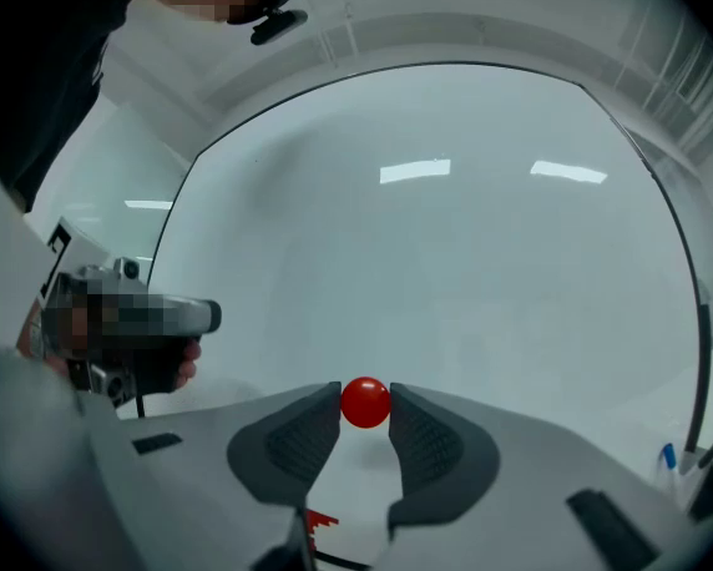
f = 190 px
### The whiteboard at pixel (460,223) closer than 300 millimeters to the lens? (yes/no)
yes

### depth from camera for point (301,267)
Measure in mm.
It's 211 millimeters away.

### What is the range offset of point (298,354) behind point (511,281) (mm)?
46 millimeters, approximately.

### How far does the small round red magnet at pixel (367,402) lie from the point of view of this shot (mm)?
Close to 95 millimeters.

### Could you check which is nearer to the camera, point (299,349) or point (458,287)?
Point (458,287), I think.

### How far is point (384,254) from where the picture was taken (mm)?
It's 185 millimeters away.

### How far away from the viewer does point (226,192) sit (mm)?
Point (226,192) sits about 320 millimeters away.

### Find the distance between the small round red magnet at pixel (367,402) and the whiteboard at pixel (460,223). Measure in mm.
roughly 177 millimeters

